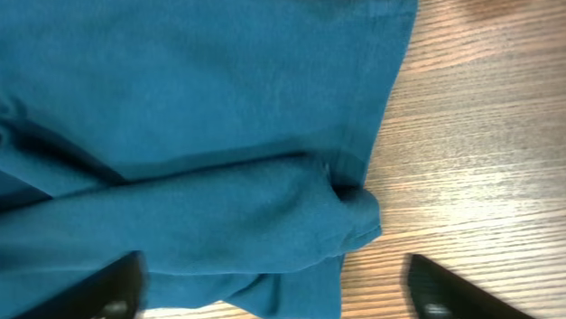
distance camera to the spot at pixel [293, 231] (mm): 192
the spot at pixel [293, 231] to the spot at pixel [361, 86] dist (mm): 104
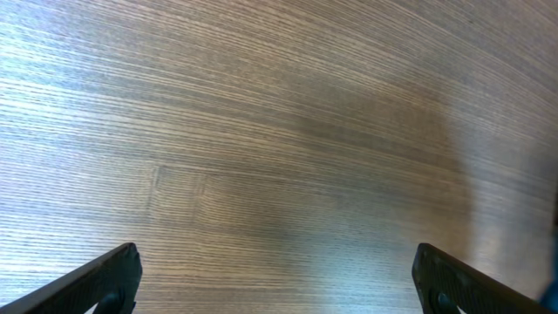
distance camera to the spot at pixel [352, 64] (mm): 253
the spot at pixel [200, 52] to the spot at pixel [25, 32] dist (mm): 109
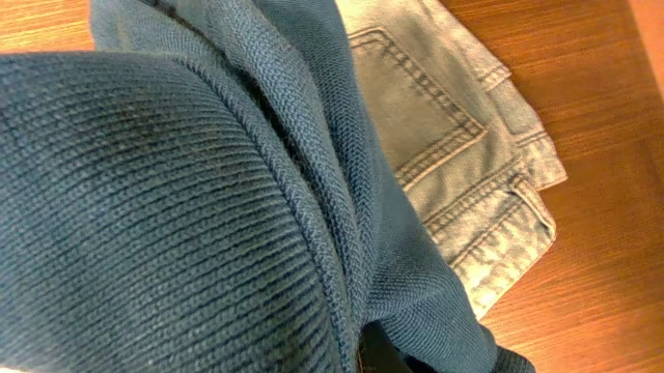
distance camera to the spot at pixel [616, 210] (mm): 320
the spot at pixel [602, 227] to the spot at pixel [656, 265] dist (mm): 64
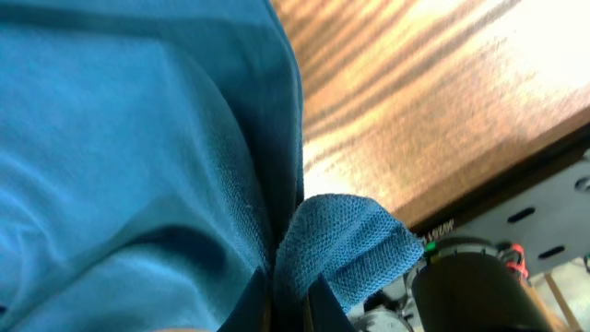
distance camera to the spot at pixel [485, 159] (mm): 193
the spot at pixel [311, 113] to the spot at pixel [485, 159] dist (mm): 117
